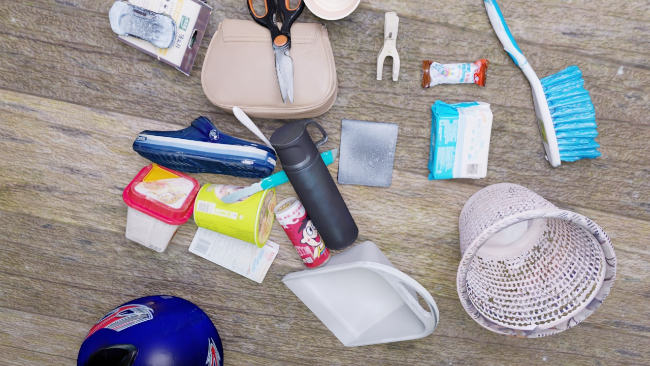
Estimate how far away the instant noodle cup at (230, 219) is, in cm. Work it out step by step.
Edges: (193, 215), (274, 215)
Physical span across the line of sight: about 14.5 cm
Apparent span = 274 - 193 = 81 px
Focal length: about 470 px
Depth = focal length * physical span / apparent span = 470 * 14.5 / 81 = 84.1 cm
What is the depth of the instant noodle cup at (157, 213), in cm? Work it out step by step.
Edges: (173, 170), (140, 244)
Physical span across the line of sight: about 14.6 cm
Apparent span = sqrt((173 - 140)^2 + (244 - 170)^2) = 81 px
Depth = focal length * physical span / apparent span = 470 * 14.6 / 81 = 84.7 cm
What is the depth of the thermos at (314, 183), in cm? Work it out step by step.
Edges: (288, 122), (347, 247)
Physical span across the line of sight: about 23.2 cm
Apparent span = sqrt((347 - 288)^2 + (247 - 122)^2) = 138 px
Depth = focal length * physical span / apparent span = 470 * 23.2 / 138 = 79.0 cm
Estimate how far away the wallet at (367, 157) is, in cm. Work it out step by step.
Edges: (370, 121), (365, 185)
Physical span across the line of sight: about 11.2 cm
Apparent span = sqrt((370 - 365)^2 + (185 - 121)^2) = 64 px
Depth = focal length * physical span / apparent span = 470 * 11.2 / 64 = 82.2 cm
